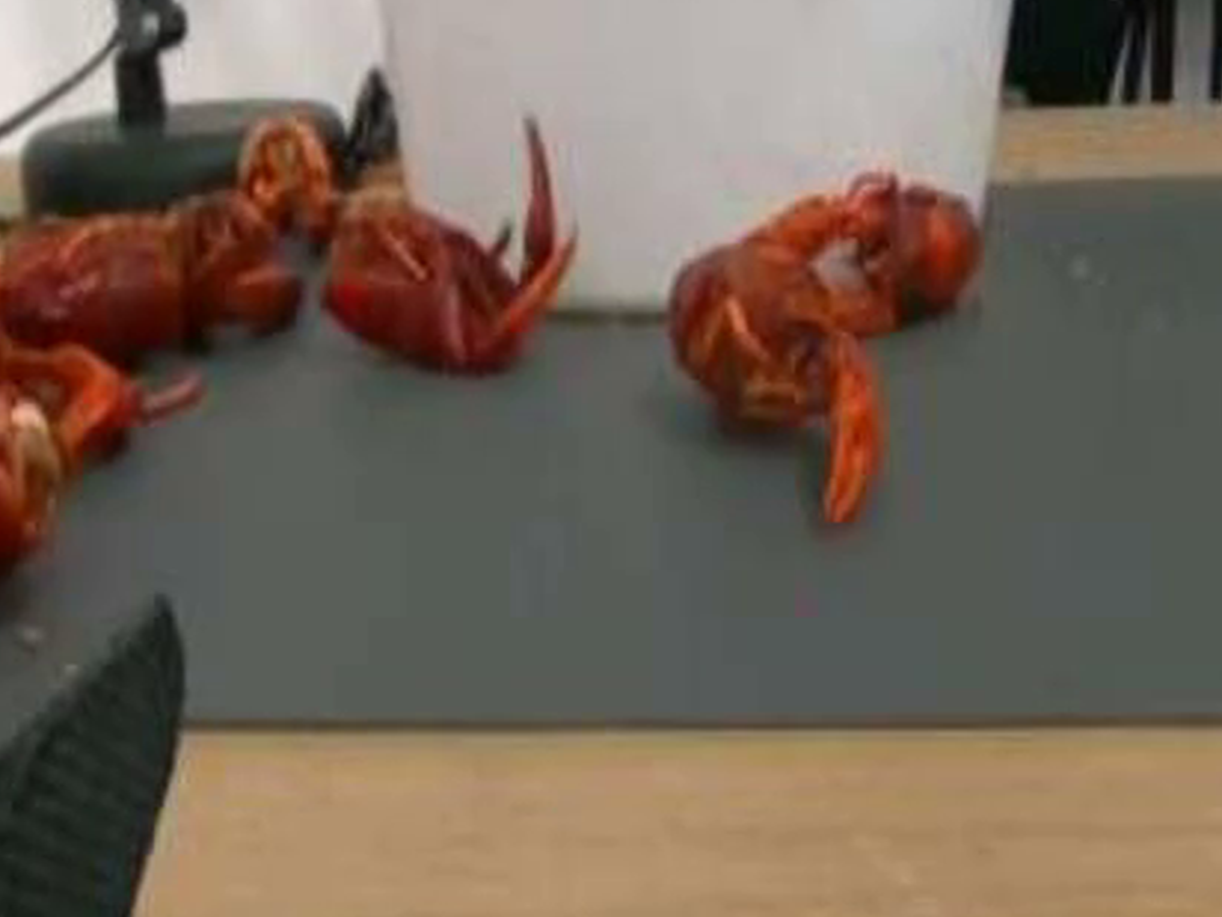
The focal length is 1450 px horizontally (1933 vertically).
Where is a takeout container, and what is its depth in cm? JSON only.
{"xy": [725, 45], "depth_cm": 38.0}
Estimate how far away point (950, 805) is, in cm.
19.3
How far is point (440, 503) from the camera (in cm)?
29.5
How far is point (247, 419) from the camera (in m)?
0.348
